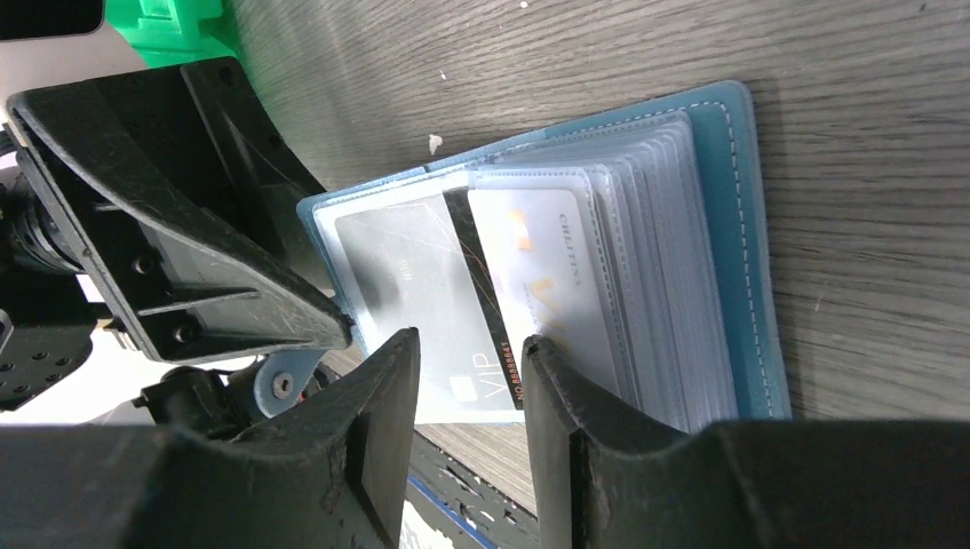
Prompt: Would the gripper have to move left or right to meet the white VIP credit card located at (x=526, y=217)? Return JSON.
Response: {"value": "right"}

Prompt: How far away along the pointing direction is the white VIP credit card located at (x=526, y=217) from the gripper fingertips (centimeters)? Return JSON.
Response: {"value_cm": 0.9}

